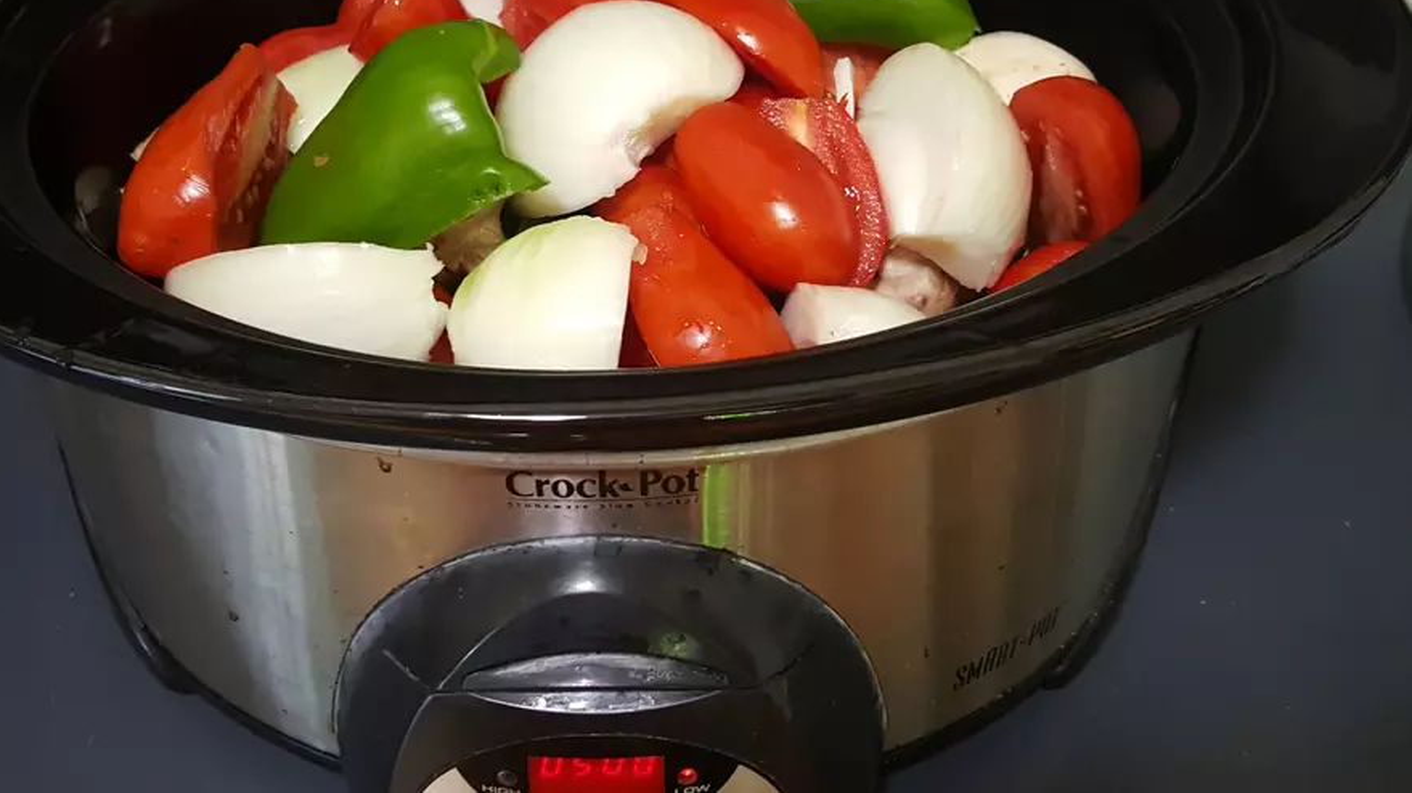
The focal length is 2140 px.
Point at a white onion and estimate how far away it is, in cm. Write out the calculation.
Pixel: (323, 296)
Endpoints: (166, 276), (445, 309)
Apparent span = √((445 − 166)² + (309 − 276)²) = 281 px
Actual span ≈ 7.3 cm
Distance from the camera = focal length × actual span ÷ apparent span = 2140 × 7.3 ÷ 281 = 55.6 cm
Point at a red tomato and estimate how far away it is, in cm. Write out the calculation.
Pixel: (208, 170)
Endpoints: (140, 272), (272, 73)
Apparent span = √((272 − 140)² + (272 − 73)²) = 239 px
Actual span ≈ 6.7 cm
Distance from the camera = focal length × actual span ÷ apparent span = 2140 × 6.7 ÷ 239 = 60.0 cm
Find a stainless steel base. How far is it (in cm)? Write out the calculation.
Pixel: (816, 514)
Endpoints: (93, 546), (1130, 522)
Apparent span = √((1130 − 93)² + (546 − 522)²) = 1037 px
Actual span ≈ 26.1 cm
Distance from the camera = focal length × actual span ÷ apparent span = 2140 × 26.1 ÷ 1037 = 53.9 cm
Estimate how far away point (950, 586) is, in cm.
54.9
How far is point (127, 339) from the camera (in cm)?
47.9
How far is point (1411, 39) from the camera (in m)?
0.562
